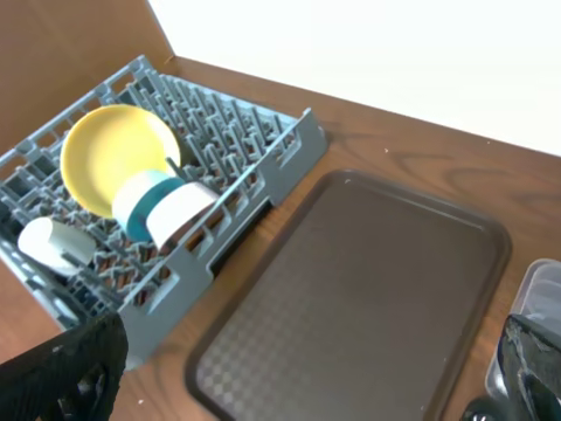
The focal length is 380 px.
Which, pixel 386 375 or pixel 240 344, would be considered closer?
pixel 386 375

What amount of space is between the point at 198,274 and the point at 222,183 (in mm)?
197

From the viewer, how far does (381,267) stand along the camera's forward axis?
1.714 ft

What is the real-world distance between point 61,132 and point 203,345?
1.874 feet

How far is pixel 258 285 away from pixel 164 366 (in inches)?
6.49

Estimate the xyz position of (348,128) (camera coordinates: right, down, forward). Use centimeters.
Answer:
(13.0, -15.6, 71.1)

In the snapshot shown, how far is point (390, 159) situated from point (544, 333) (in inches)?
23.17

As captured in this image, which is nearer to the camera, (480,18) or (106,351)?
(106,351)

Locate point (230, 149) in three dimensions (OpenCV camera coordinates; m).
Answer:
(-0.093, -0.117, 0.732)

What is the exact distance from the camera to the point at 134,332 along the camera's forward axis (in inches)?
19.89

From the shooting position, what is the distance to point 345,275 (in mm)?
530

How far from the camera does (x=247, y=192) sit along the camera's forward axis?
1.892 feet

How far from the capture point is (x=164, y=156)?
0.673 m

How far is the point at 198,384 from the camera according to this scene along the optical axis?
494 mm

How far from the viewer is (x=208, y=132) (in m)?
0.774

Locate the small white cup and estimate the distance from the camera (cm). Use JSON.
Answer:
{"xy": [54, 243], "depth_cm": 58.9}

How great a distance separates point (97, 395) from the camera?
88mm

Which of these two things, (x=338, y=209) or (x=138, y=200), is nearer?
(x=138, y=200)
